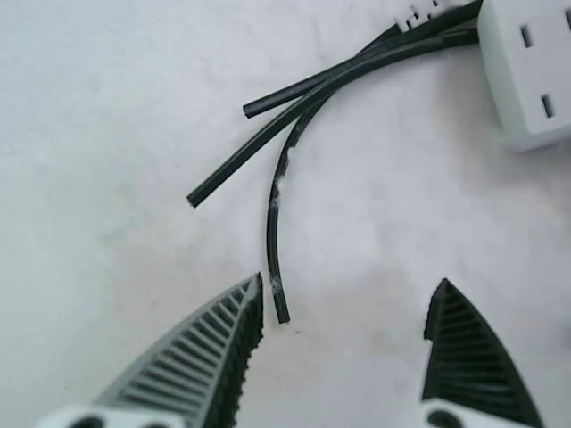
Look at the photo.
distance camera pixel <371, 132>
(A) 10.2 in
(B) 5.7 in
B
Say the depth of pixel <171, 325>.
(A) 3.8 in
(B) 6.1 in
B
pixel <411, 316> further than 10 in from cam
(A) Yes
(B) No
B
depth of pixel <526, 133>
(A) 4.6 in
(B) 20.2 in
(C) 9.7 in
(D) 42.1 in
A
